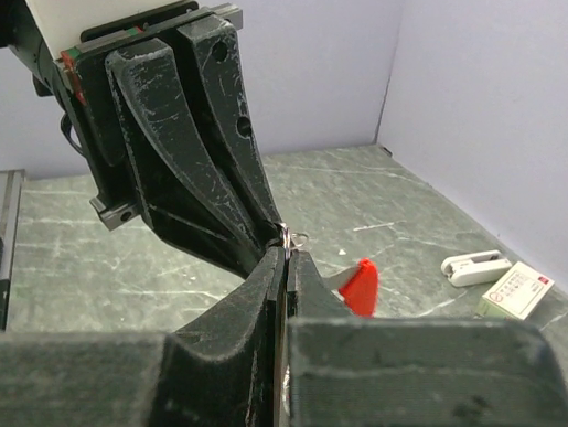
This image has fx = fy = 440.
* **the spot at (159, 113) distance to camera:** 6.4 inches.
* **the spot at (311, 57) rearward offset from the spot at (285, 281):** 28.7 inches.
* **closest between the spot at (379, 193) and the spot at (168, 193):** The spot at (168, 193).
